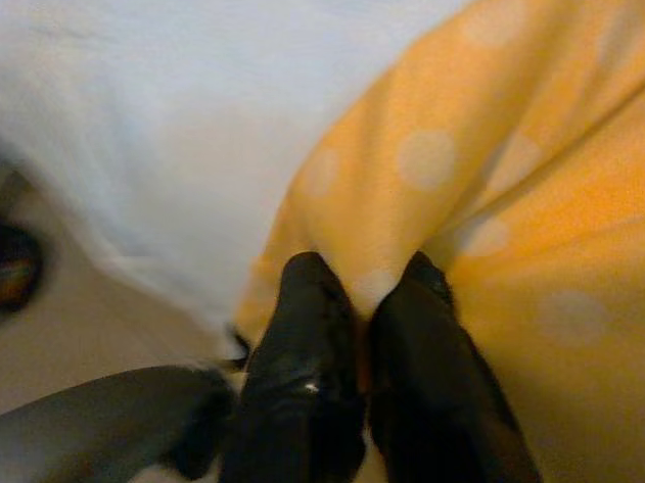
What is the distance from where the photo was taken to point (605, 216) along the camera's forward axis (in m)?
0.078

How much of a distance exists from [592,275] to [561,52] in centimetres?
4.1

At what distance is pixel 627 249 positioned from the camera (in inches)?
3.00

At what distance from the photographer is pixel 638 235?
0.076m

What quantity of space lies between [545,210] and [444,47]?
0.037 metres

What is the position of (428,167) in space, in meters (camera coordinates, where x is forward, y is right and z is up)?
(0.074, 0.019, 0.013)

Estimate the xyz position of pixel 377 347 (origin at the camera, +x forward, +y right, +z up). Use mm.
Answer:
(71, 9, -18)

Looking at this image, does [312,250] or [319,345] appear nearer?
[319,345]

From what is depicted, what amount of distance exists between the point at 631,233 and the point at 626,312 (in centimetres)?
1.5

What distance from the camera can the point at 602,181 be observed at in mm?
78

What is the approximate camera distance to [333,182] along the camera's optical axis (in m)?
0.079

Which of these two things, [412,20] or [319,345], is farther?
[412,20]

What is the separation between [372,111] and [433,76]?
0.041ft

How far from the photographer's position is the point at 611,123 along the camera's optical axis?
76 mm

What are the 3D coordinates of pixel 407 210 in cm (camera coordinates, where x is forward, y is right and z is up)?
(7.4, 1.5, 0.5)

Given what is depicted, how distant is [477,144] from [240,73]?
0.277 ft

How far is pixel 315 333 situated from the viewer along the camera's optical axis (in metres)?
0.064

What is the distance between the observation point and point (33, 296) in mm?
955

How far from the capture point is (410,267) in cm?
7.9

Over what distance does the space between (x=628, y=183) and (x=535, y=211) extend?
0.017m
